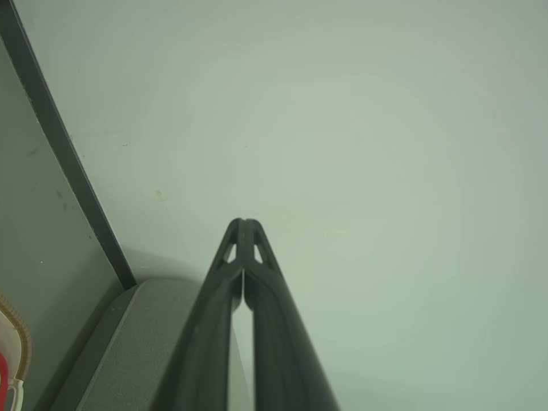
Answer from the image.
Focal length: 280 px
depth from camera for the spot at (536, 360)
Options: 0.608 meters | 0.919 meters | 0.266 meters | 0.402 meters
0.919 meters
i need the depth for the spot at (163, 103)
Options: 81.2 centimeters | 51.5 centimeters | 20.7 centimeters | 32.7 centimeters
51.5 centimeters
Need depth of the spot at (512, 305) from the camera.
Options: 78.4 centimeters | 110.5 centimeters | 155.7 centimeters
78.4 centimeters
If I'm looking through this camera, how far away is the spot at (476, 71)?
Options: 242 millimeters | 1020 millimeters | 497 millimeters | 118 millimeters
497 millimeters
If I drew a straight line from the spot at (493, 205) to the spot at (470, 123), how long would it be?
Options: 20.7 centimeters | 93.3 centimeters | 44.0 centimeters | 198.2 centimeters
20.7 centimeters
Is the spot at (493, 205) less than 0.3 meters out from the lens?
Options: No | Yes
No
